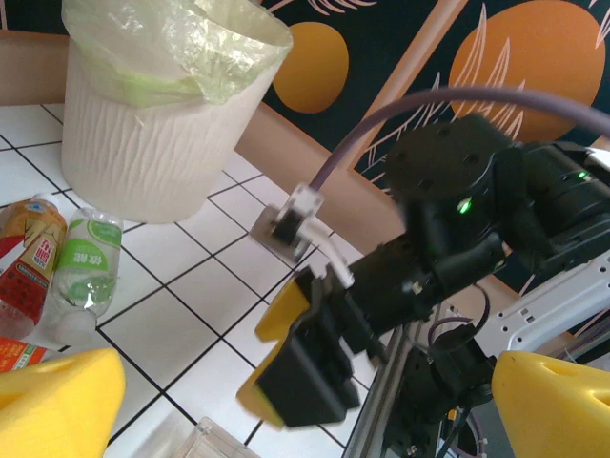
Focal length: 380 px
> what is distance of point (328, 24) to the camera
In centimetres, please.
72.9 cm
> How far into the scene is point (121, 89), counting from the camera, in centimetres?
39.6 cm
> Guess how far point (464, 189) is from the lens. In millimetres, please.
189 mm
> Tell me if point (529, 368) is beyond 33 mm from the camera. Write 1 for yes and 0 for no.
1
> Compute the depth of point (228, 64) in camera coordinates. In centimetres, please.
37.6 cm
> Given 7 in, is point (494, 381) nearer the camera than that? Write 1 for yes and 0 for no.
1
